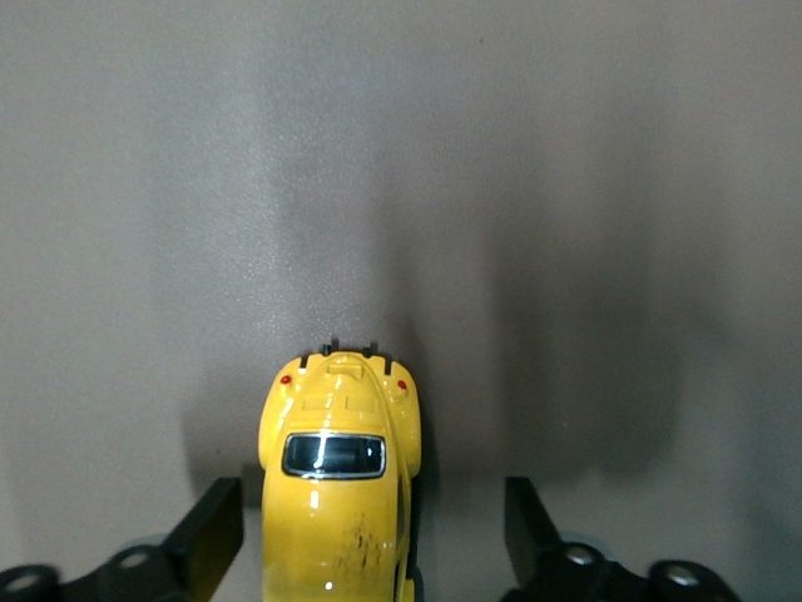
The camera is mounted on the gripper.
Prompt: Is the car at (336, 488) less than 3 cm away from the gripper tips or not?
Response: no

